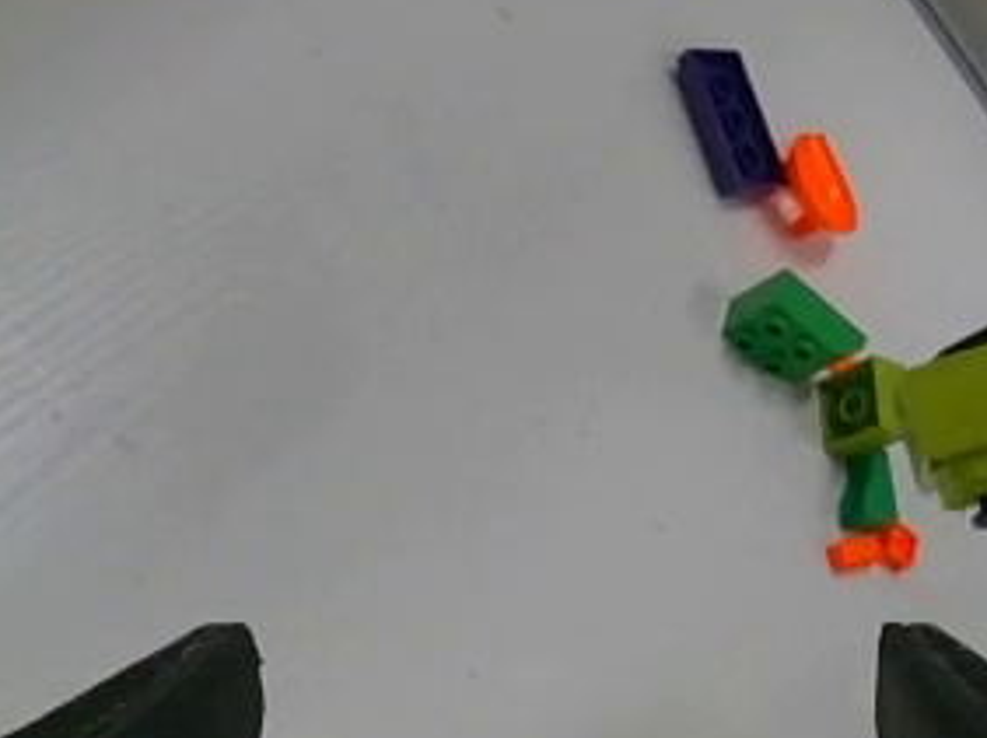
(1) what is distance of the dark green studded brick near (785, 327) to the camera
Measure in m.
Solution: 0.524 meters
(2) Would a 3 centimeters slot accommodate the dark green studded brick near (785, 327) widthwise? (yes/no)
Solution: no
